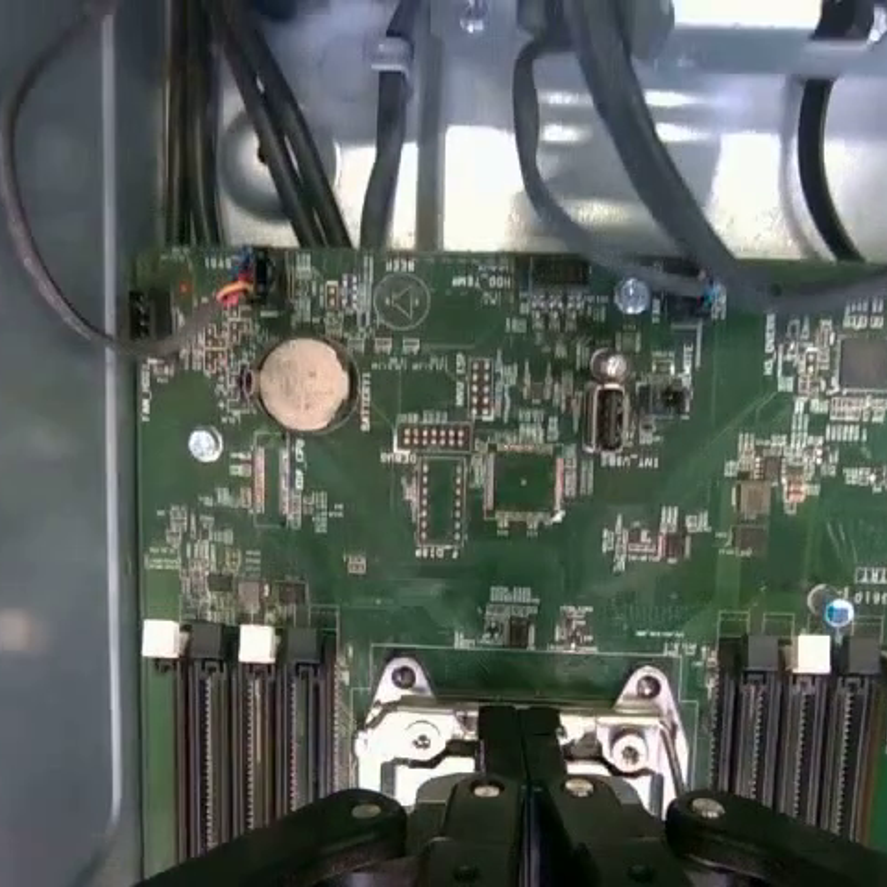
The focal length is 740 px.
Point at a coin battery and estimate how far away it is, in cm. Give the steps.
Location: (305, 385)
Edge pixels: (272, 416), (337, 351)
Span in pixels = √((337 - 272)² + (416 - 351)²) = 92 px
Real span ≈ 2.0 cm
Depth = focal length · real span / span in pixels = 740 · 2.0 / 92 = 16.1 cm
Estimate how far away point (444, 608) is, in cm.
16.7
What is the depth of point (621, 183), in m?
0.17
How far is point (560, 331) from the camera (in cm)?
16.2
